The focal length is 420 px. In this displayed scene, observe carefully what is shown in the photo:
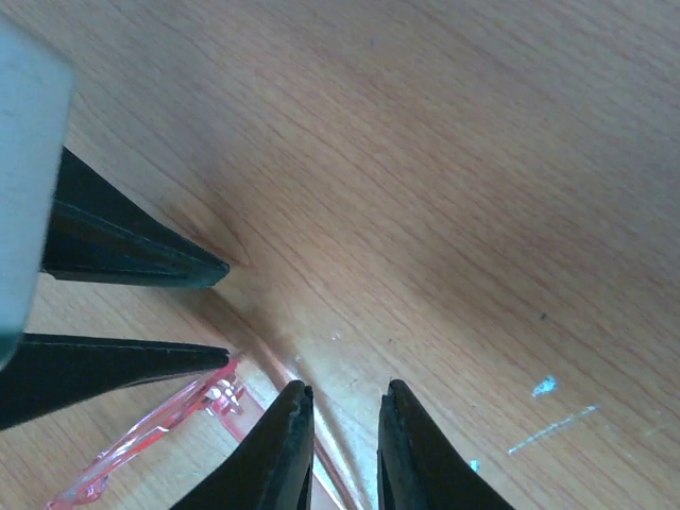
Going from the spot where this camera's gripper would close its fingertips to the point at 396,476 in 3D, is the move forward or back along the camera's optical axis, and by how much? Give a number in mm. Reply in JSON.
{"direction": "back", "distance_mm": 21}

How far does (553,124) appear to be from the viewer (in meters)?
0.124

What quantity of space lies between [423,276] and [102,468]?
0.158 meters

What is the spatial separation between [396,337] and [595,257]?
65 mm

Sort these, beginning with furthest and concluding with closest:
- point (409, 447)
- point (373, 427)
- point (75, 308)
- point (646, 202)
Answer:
point (75, 308)
point (373, 427)
point (646, 202)
point (409, 447)

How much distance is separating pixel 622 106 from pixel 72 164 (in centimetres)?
15.2

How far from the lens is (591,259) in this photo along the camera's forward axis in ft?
0.398

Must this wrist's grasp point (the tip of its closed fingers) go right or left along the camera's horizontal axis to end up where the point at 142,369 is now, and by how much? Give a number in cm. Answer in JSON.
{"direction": "left", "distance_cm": 5.4}

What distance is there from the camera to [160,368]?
11.4 cm

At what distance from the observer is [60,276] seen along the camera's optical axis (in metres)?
0.138

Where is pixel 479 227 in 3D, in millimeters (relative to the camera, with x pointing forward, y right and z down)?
(131, 44, -8)

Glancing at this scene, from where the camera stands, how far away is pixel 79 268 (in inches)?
5.33

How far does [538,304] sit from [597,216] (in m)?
0.031

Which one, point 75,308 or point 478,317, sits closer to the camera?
point 478,317

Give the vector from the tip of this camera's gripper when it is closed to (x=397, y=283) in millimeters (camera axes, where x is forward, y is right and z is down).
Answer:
(43, 18, -23)

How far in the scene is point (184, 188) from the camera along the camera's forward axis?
162mm

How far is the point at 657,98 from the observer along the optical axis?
0.381 feet

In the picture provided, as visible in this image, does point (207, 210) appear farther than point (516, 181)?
Yes

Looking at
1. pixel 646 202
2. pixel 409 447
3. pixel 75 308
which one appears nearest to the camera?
pixel 409 447

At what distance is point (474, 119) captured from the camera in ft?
0.429

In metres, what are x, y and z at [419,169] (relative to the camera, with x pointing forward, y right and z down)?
(0.136, 0.026, -0.027)

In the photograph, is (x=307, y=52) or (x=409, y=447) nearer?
(x=409, y=447)

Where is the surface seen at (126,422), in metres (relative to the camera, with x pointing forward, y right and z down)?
(0.171, -0.088, 0.070)

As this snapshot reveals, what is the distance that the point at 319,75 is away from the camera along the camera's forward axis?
0.478ft

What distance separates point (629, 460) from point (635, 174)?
82 millimetres

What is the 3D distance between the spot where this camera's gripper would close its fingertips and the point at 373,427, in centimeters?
5.4

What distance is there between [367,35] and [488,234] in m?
0.078
